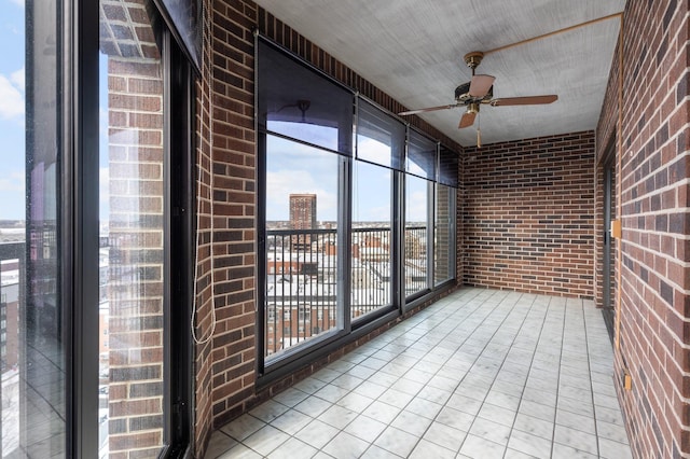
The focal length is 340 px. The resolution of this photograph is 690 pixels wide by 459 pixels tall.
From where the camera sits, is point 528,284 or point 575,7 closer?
point 575,7

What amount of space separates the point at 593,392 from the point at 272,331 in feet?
8.19

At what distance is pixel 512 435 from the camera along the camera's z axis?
1.97 m

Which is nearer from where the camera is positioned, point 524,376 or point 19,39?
point 19,39

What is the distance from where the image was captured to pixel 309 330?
3.18m

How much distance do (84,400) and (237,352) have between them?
1309mm

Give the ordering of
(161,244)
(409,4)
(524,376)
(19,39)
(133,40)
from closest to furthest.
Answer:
1. (19,39)
2. (133,40)
3. (161,244)
4. (409,4)
5. (524,376)

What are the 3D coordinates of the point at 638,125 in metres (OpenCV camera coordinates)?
(1.51, -0.53, 1.72)

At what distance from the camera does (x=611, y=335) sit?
3.55m

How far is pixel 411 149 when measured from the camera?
4.34 m

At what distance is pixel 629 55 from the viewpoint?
6.84 ft

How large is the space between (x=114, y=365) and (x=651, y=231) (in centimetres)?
221

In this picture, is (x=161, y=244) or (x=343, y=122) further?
(x=343, y=122)

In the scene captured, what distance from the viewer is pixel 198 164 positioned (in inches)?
68.9

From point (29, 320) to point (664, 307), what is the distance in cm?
191

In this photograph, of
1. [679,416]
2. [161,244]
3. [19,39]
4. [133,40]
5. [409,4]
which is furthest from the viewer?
[409,4]

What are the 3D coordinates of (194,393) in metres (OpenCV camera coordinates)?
(-0.77, 0.84, 1.71)

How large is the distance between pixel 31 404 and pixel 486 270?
6.39 m

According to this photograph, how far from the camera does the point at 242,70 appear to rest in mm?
2119

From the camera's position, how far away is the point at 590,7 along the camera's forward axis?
222 cm

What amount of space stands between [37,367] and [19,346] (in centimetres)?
8

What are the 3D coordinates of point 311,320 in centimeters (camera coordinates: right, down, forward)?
(-32, 87, 321)

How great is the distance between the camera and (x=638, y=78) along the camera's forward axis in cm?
174
